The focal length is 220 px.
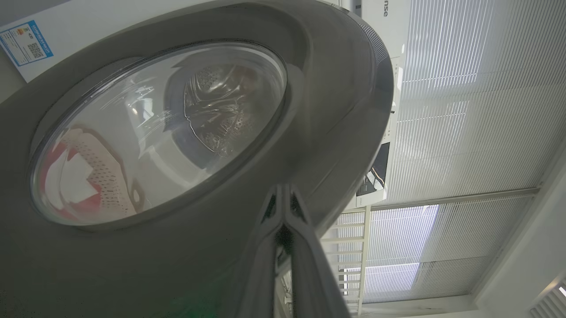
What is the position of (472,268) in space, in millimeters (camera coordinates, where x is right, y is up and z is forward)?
(2150, -1108, 2354)

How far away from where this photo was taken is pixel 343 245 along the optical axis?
214.6cm

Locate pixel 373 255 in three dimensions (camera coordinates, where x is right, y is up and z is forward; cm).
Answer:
(97.7, -91.2, 230.9)

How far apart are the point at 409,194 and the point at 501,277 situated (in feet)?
4.919

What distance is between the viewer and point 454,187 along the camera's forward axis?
1833mm

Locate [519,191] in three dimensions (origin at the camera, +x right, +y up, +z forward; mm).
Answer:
(2140, -188, 1851)

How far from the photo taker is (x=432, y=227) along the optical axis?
2.099m

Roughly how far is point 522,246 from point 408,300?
4.495 feet

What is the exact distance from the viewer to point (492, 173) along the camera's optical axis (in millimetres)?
1750

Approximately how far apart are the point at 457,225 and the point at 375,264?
0.900 m

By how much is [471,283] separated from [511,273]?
567 millimetres

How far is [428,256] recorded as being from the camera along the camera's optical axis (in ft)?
7.522

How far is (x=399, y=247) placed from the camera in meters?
2.247

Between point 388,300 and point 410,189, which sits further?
point 388,300

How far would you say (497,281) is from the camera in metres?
2.175

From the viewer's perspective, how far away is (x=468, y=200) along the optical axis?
192.5 centimetres

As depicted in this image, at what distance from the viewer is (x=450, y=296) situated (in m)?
2.607

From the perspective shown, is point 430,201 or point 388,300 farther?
point 388,300

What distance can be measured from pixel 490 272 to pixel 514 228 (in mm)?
600

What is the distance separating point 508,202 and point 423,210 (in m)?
0.796
